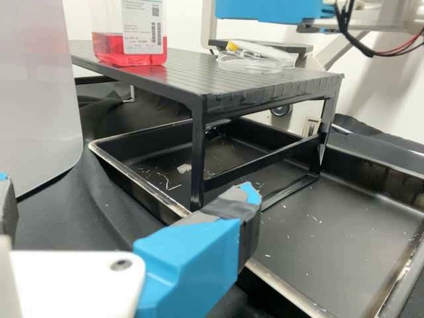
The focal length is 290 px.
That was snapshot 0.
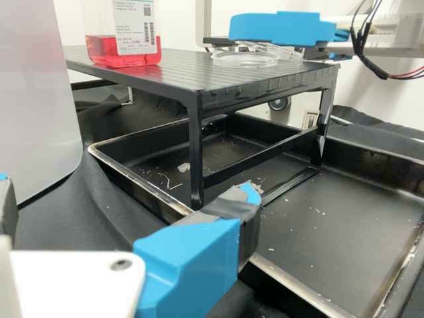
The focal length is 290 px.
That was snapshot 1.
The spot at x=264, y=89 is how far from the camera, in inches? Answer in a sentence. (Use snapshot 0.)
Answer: The estimated depth of the spot at x=264, y=89 from the camera is 10.6 inches.
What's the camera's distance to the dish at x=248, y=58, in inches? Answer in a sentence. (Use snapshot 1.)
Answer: Along the camera's viewing axis, the dish at x=248, y=58 is 13.6 inches out.
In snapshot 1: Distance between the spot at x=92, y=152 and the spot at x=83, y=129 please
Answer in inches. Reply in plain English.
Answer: Straight-line distance, the spot at x=92, y=152 to the spot at x=83, y=129: 5.9 inches.
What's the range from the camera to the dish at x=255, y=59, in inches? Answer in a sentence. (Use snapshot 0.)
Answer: Looking through the camera, the dish at x=255, y=59 is about 13.8 inches away.
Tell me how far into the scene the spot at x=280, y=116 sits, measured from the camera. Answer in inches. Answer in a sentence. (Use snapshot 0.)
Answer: The camera is separated from the spot at x=280, y=116 by 22.4 inches.
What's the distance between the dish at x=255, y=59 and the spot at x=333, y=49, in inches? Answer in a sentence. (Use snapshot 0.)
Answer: The estimated distance from the spot at x=333, y=49 to the dish at x=255, y=59 is 9.4 inches.
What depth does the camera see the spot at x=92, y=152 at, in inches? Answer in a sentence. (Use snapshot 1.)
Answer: The camera is separated from the spot at x=92, y=152 by 15.1 inches.
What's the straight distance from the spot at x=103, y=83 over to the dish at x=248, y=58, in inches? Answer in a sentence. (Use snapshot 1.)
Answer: The distance separating the spot at x=103, y=83 and the dish at x=248, y=58 is roughly 18.5 inches.
